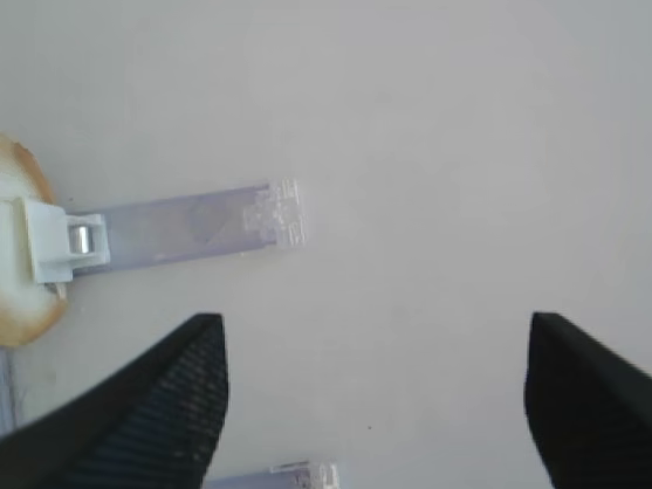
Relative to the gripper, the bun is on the left.
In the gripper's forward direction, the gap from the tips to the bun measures 12.7 cm.
